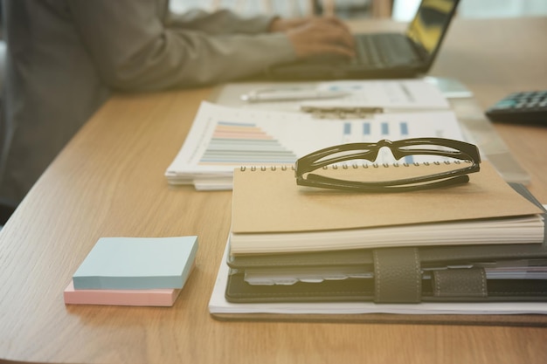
1. Please tell me how long the kraft paper notebook cover is. No need to be exact.
8 inches
2. Quick one: depth of the blue sticky note at pixel [137, 264]? No need to be exact.
25 inches
3. For real, which is bigger: the pink sticky note at pixel [121, 297] or the eyeglasses?
The eyeglasses
4. Which has the bigger maximum extent, the blue sticky note at pixel [137, 264] or the pen?
The pen
